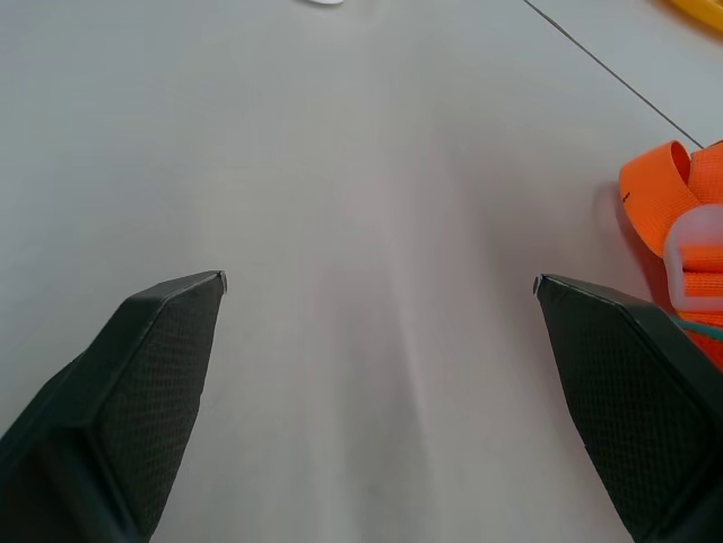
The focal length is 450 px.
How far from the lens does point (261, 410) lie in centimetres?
11.9

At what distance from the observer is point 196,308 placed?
8.4 centimetres

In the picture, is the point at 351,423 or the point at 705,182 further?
the point at 705,182

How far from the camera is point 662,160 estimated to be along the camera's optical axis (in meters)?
0.192

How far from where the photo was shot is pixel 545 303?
100 millimetres

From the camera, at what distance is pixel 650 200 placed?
7.42 inches

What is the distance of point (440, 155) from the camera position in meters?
0.199

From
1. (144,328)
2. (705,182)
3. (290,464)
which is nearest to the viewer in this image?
(144,328)

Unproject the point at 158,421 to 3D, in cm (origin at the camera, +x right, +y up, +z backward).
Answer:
(-3.0, -2.3, -6.7)

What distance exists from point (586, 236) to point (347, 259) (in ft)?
0.382

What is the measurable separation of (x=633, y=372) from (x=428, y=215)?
120 millimetres

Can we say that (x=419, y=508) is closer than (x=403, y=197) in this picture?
Yes

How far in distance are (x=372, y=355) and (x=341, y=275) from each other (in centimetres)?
3.0

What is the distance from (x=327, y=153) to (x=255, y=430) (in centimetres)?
11.1

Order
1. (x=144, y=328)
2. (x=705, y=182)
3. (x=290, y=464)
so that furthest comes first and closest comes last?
(x=705, y=182)
(x=290, y=464)
(x=144, y=328)

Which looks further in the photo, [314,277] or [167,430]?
[314,277]

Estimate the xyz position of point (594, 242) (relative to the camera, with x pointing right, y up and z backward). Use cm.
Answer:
(10.8, 1.3, -20.0)

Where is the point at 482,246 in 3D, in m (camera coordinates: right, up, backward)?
(0.051, 0.010, -0.180)

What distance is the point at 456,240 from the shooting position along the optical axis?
178 millimetres

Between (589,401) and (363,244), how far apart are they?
9.9 centimetres

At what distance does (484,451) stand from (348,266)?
7.3cm

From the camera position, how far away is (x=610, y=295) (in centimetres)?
7.8

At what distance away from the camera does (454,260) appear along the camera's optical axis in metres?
0.172
